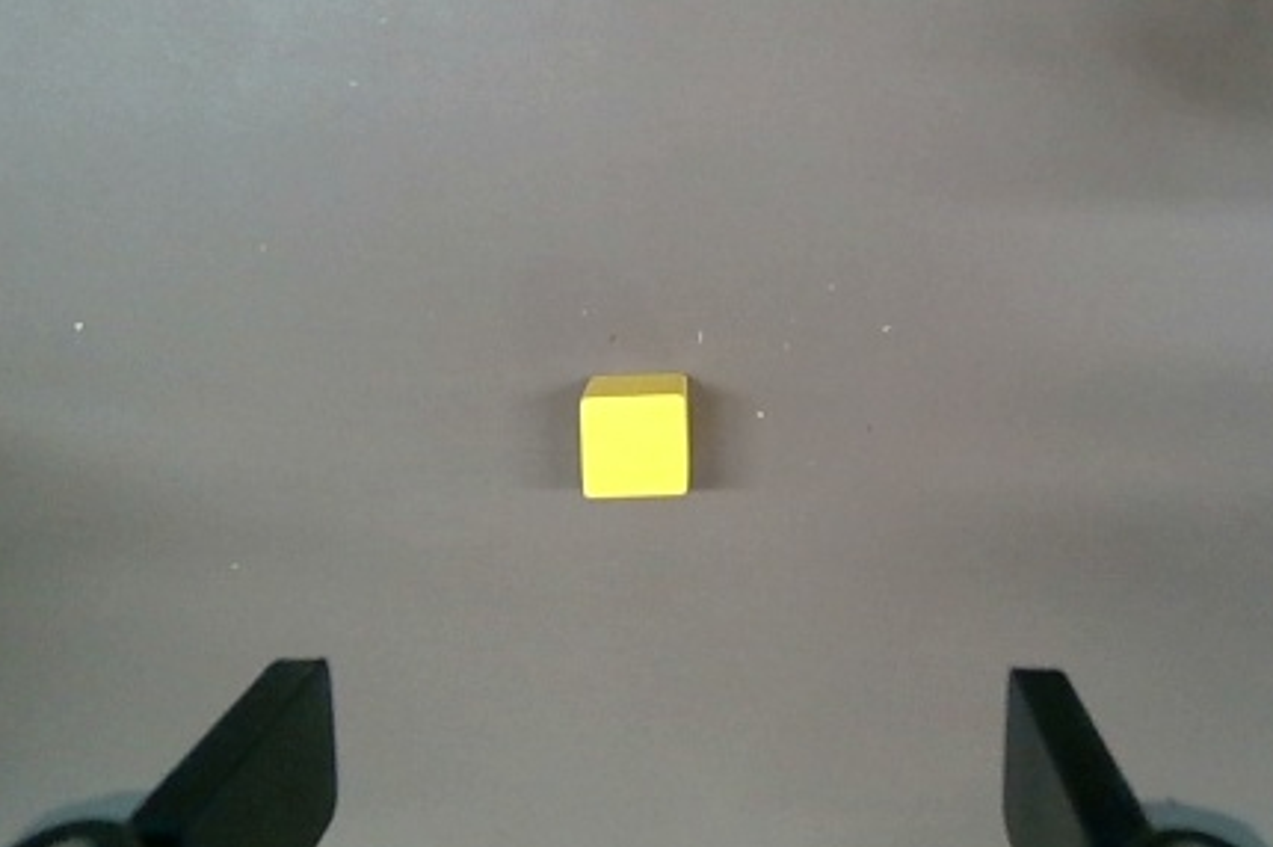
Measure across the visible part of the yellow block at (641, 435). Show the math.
Actual span: about 5.0 cm
Edges: (581, 435), (688, 435)
Span in the image = 688 - 581 = 107 px
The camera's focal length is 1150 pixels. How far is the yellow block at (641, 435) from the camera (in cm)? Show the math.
Distance from the camera = focal length * actual span / span in the image = 1150 * 5.0 / 107 = 53.7 cm
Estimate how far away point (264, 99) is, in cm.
57.1
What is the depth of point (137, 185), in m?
0.578
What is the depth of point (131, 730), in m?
0.617
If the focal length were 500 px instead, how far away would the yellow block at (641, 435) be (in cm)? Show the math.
Distance from the camera = focal length * actual span / span in the image = 500 * 5.0 / 107 = 23.4 cm
